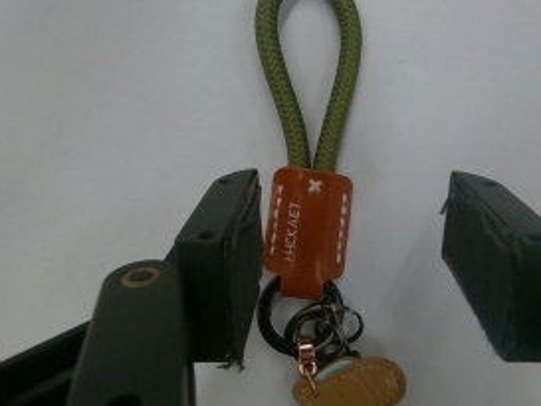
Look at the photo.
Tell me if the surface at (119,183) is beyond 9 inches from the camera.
No
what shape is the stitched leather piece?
roughly rectangular, rounded corners
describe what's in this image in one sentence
A keychain with a green braided cord loop, a reddish-brown leather tag, metal rings and a tan charm lies on a plain pale surface between two dark gripper jaws.
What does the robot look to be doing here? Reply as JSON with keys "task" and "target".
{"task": "positioning open gripper around an object, likely to grasp it", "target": "keychain"}
